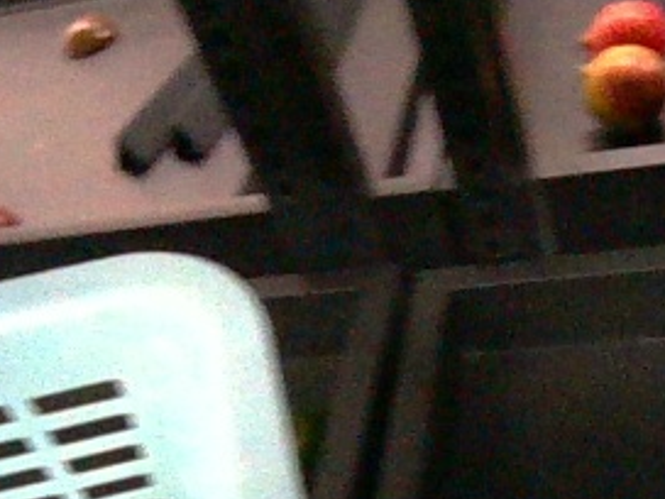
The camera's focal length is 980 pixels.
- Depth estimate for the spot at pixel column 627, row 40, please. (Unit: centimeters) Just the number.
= 94.1
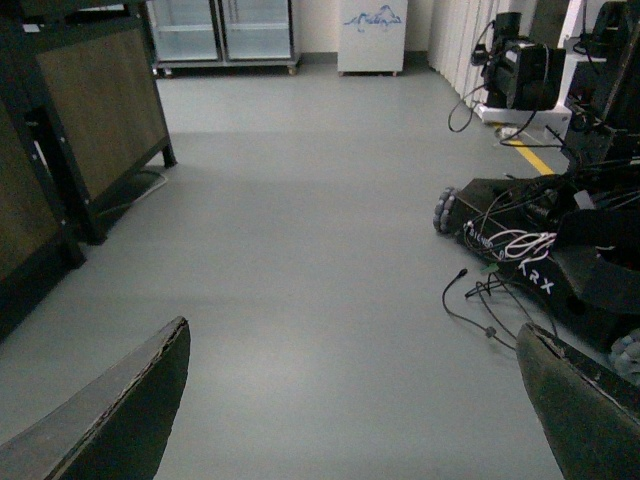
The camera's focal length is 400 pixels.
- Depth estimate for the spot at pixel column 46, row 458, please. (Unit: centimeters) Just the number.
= 5.8
